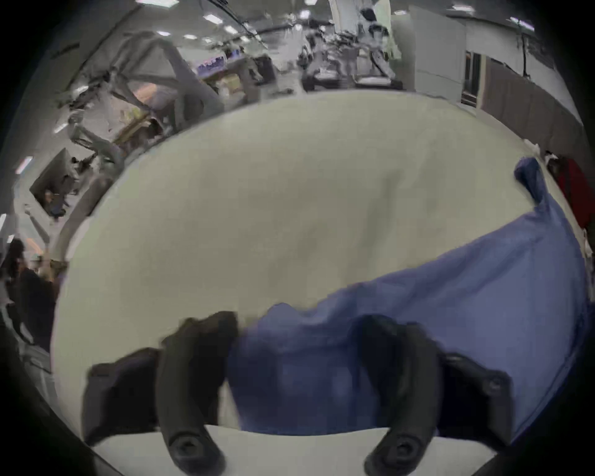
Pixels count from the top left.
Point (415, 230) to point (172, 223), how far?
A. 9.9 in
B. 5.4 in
A. 9.9 in
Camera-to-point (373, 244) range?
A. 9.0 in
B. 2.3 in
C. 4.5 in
C. 4.5 in
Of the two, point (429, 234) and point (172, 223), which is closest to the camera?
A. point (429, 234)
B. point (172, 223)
A. point (429, 234)
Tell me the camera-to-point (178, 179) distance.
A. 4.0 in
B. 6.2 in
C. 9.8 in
C. 9.8 in
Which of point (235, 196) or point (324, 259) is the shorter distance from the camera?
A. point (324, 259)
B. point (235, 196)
A. point (324, 259)
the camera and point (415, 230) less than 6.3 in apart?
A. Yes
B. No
A. Yes
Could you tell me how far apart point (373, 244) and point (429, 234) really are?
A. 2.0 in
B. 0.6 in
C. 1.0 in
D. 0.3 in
A. 2.0 in
